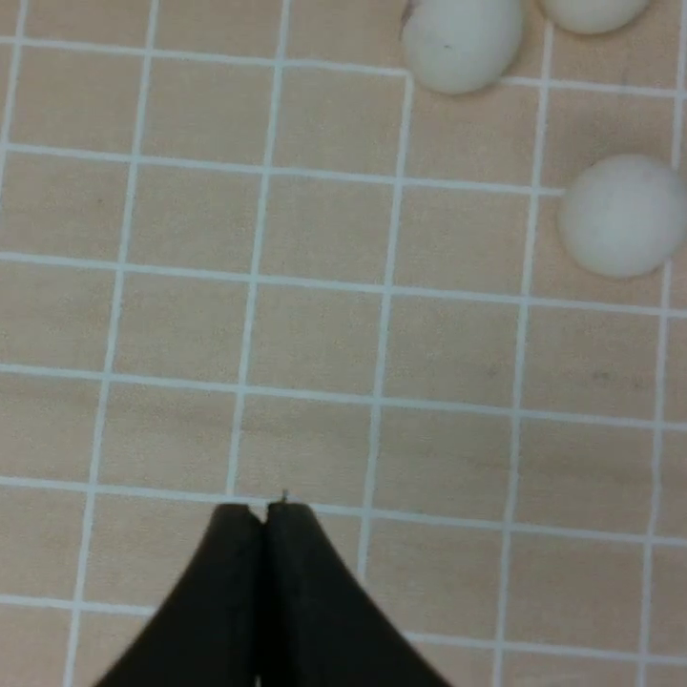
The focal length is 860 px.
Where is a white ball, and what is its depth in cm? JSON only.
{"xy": [624, 211], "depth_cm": 26.7}
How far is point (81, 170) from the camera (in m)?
0.309
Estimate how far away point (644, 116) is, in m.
0.306
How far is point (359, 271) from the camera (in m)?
0.303
